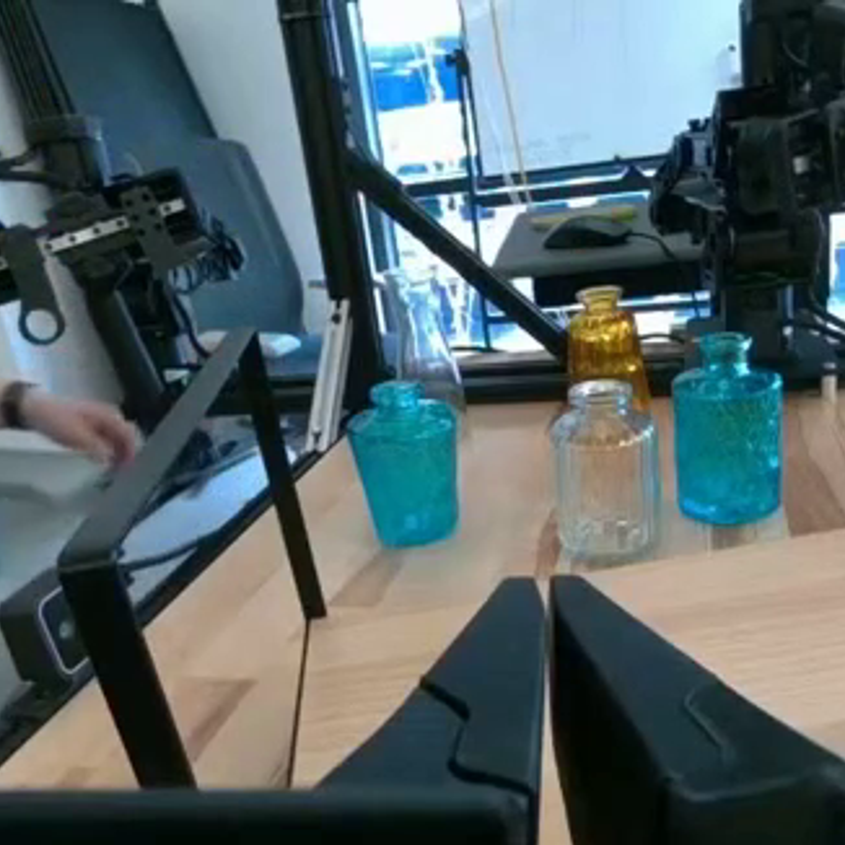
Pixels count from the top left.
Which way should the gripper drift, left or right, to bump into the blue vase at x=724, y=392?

right

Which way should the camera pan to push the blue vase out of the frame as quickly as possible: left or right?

left

